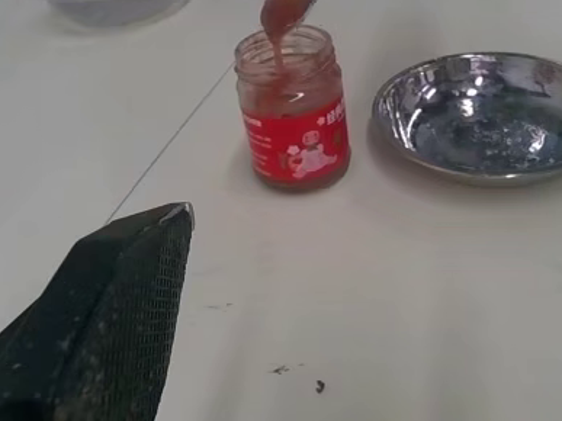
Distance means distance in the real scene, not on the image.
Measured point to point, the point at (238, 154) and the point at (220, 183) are 3 centimetres apart.
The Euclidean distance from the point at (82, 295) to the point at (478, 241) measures 24 centimetres.
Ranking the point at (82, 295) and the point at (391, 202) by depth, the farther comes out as the point at (391, 202).
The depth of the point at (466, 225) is 28 centimetres.
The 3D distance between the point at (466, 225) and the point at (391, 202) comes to 4 centimetres.
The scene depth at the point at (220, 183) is 34 centimetres.
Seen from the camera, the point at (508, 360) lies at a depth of 22 centimetres.
